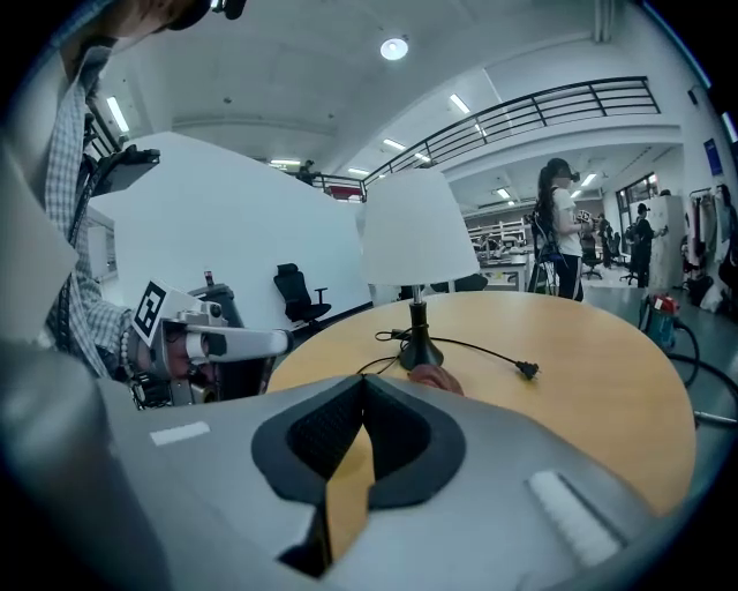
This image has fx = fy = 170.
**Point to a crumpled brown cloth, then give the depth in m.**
x=435, y=376, 0.238 metres

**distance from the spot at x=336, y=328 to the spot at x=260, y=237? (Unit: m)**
2.146 metres

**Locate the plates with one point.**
I can't see the plates here.

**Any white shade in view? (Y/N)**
Y

